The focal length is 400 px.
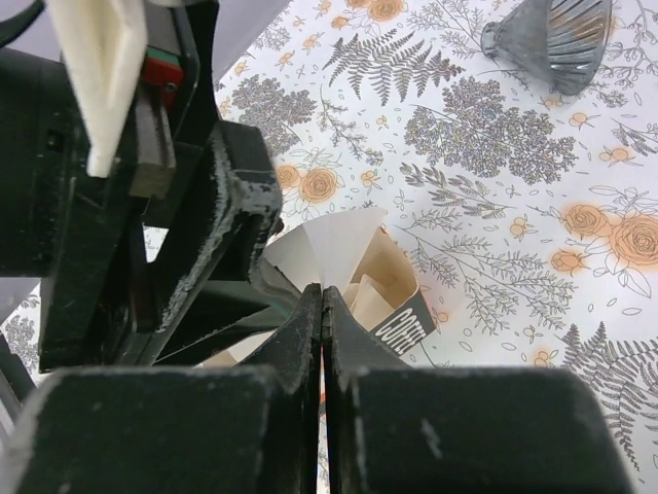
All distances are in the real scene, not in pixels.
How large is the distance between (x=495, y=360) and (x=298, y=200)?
0.768 feet

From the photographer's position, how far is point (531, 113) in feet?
1.22

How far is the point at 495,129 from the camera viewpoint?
377mm

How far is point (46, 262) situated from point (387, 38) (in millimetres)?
450

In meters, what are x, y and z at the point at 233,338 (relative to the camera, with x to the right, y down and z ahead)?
(-0.037, 0.036, 0.161)

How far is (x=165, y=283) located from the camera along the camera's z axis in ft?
0.33

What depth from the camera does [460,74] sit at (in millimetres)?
408

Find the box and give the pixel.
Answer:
(410, 319)

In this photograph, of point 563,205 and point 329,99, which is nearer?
point 563,205

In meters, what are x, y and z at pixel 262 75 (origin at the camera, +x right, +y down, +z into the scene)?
(-0.079, -0.211, 0.491)

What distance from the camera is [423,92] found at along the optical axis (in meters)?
0.41

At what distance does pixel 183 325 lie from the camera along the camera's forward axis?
0.14 metres

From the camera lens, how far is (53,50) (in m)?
0.41

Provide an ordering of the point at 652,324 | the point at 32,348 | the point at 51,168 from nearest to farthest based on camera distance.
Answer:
1. the point at 51,168
2. the point at 652,324
3. the point at 32,348

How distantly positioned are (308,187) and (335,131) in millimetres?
70

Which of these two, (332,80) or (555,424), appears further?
(332,80)

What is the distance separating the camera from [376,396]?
3.3 centimetres

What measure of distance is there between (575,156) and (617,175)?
0.04m
